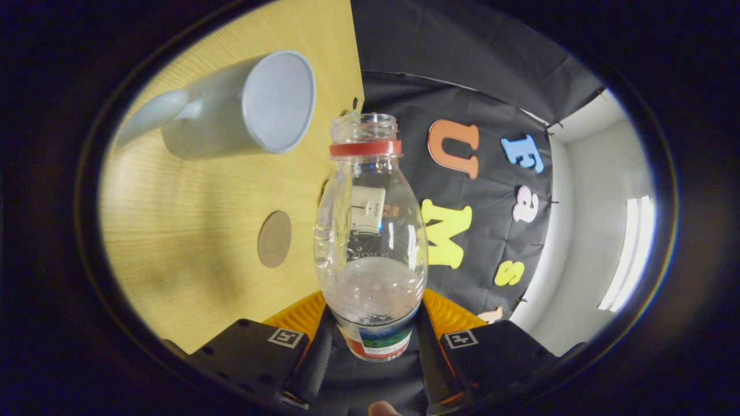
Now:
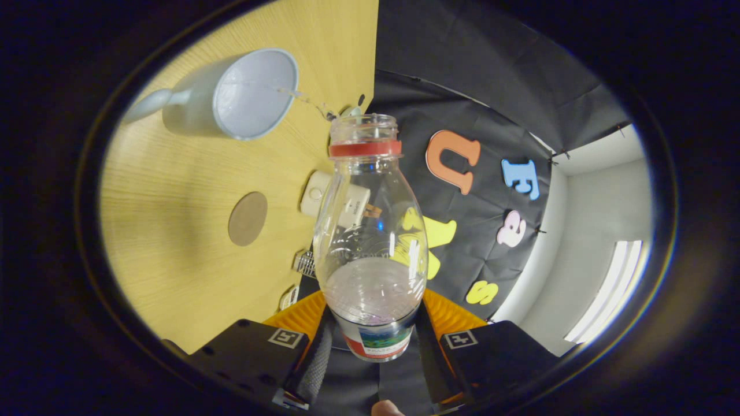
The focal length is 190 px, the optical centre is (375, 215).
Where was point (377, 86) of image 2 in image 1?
[366, 88]
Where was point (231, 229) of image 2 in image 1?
[261, 253]
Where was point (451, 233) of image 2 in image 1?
[468, 218]
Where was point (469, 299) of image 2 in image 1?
[498, 281]
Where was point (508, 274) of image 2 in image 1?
[531, 250]
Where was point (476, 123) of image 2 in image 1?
[469, 108]
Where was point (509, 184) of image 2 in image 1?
[513, 161]
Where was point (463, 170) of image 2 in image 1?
[467, 155]
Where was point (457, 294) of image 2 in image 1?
[485, 279]
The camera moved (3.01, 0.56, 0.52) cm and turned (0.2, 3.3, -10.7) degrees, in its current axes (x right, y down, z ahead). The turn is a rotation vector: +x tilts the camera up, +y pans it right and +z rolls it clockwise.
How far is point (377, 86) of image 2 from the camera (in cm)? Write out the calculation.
In image 1: (366, 88)
Lens distortion: too large to triangulate
Estimated depth ≈ 78.6 cm
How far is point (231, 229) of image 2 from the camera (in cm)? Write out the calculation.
In image 1: (261, 253)
Lens distortion: too large to triangulate
Estimated depth ≈ 24.8 cm
